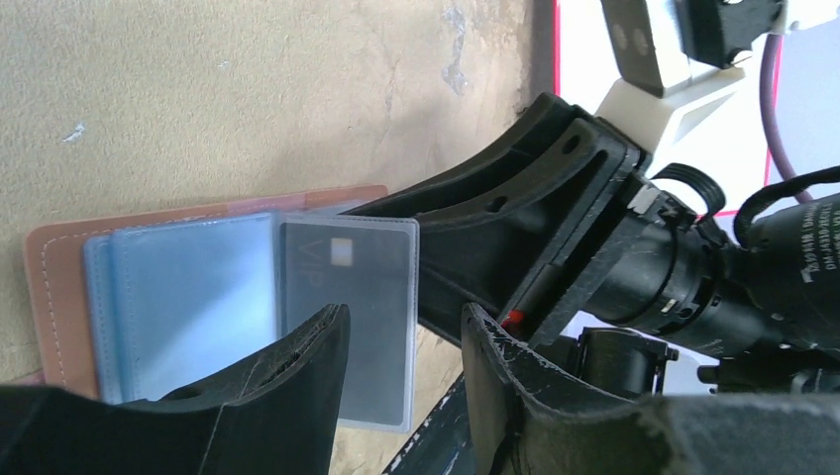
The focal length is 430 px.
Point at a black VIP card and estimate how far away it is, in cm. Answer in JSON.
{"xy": [351, 264], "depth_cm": 16.6}
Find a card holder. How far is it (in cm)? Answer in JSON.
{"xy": [182, 276], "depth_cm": 14.2}
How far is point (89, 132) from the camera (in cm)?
12.2
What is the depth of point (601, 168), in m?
0.141
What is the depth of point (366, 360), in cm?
16.4
